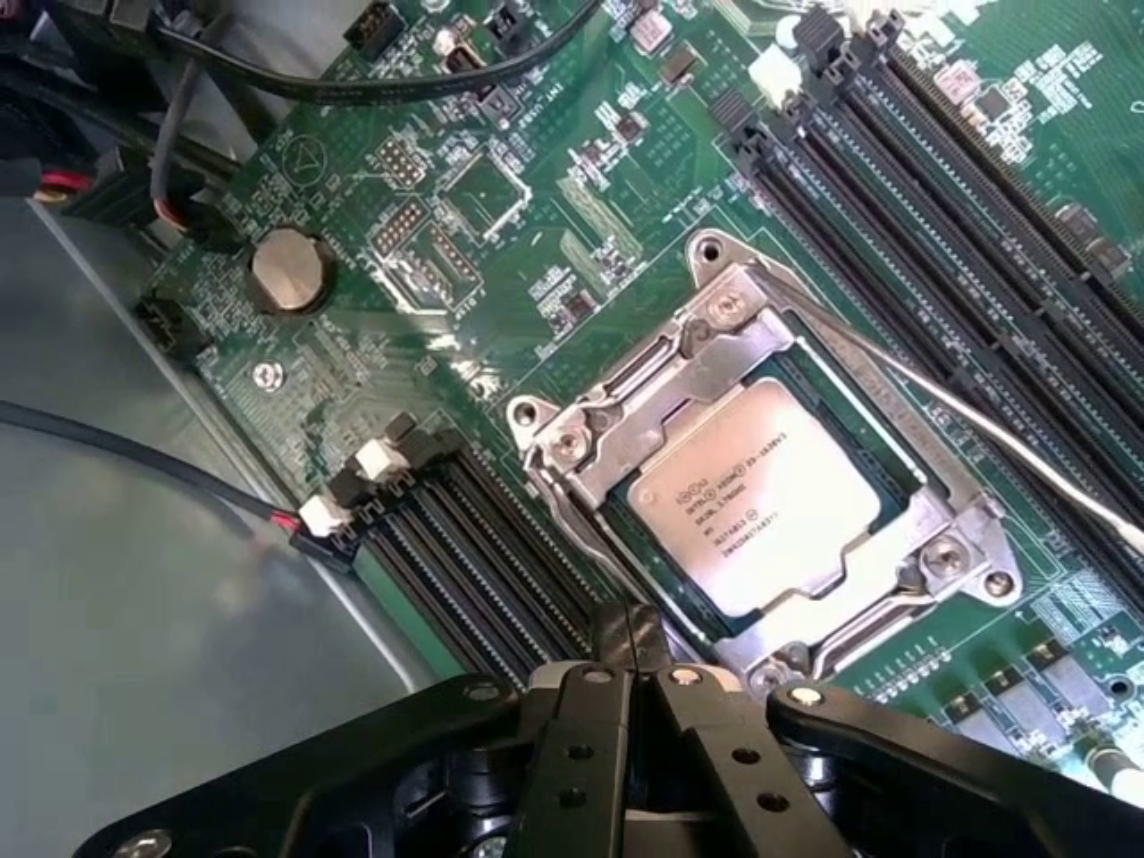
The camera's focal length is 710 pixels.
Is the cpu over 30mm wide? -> yes
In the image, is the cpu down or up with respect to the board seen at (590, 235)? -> down
